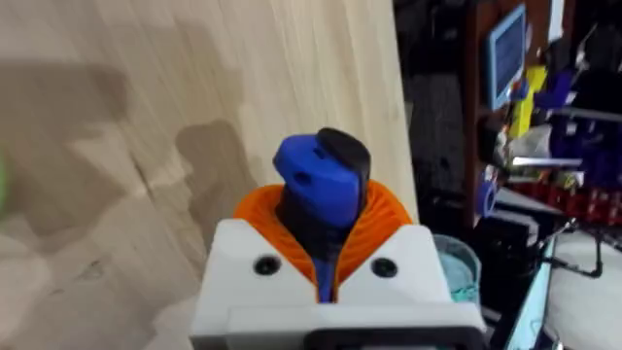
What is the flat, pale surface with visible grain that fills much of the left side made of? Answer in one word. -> Wood
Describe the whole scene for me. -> A gripper with orange fingers on white mounts is holding a blue and black object in front of a pale wooden surface. Shadows fall across the wood, and a cluttered, darker area with a screen and assorted items is visible on the right.
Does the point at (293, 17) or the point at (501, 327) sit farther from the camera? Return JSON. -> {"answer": "point at (501, 327)"}
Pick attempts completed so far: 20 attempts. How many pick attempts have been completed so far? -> So far, 20 attempts have been completed.
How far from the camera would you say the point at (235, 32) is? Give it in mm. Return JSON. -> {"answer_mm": 240}
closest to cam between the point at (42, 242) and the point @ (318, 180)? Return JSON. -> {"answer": "point @ (318, 180)"}
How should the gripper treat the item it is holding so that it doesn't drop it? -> Keep the fingers firmly closed around it and move smoothly.
